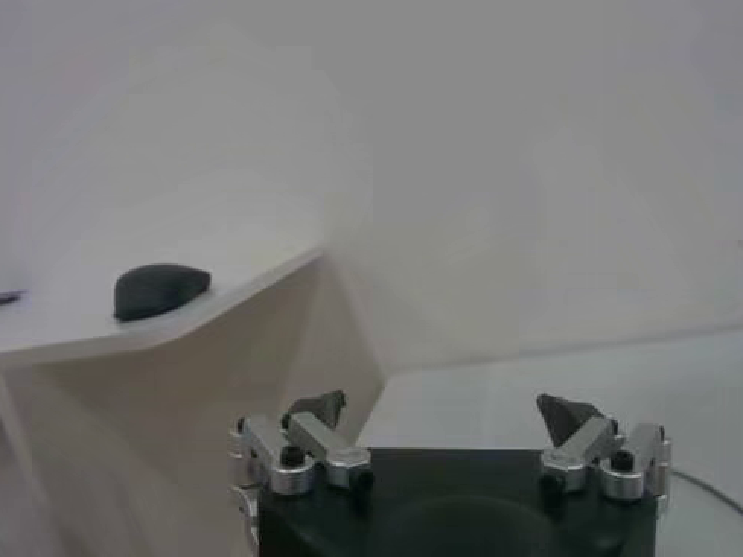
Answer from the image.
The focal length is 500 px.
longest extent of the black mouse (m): 0.090
